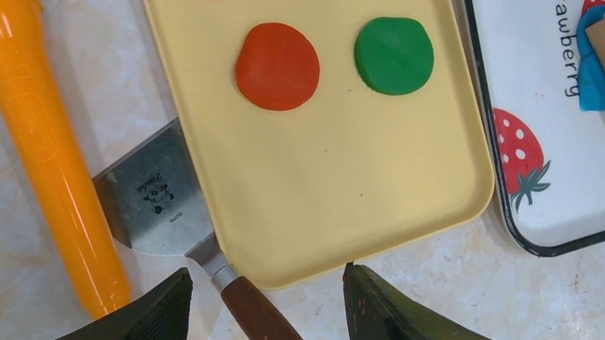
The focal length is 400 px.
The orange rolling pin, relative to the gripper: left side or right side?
left
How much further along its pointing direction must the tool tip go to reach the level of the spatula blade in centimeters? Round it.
11 cm
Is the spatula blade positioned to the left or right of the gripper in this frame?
left
